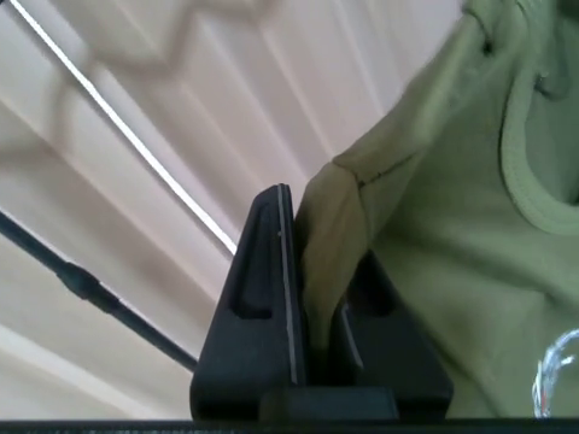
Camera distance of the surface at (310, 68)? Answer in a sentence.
The surface at (310, 68) has a depth from the camera of 25.0 in.
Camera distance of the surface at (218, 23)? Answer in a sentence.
The surface at (218, 23) has a depth from the camera of 21.3 in.
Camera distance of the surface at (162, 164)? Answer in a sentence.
The surface at (162, 164) has a depth from the camera of 23.0 in.
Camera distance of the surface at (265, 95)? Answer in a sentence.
The surface at (265, 95) has a depth from the camera of 24.7 in.
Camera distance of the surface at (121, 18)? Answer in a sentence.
The surface at (121, 18) has a depth from the camera of 19.8 in.
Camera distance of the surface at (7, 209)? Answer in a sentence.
The surface at (7, 209) has a depth from the camera of 21.3 in.
